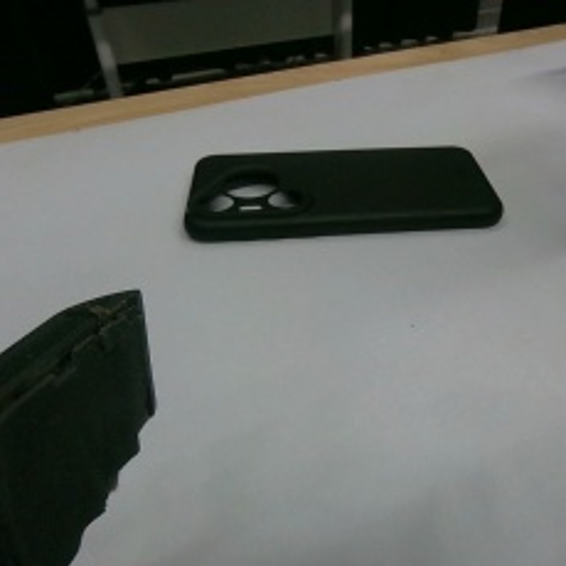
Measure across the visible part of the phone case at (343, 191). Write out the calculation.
Physical size ≈ 16.1 cm
Endpoints: (189, 200), (489, 184)
Size in pixels = √((489 - 189)² + (200 - 184)²) = 300 px
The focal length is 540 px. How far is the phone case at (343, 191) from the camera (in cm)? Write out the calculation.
Depth = focal length · physical size / size in pixels = 540 · 16.1 / 300 = 29.0 cm
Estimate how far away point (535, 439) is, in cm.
18.6
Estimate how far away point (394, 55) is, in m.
0.548
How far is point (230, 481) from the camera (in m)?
0.171
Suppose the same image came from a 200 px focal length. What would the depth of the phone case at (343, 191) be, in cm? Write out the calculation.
Depth = focal length · physical size / size in pixels = 200 · 16.1 / 300 = 10.7 cm
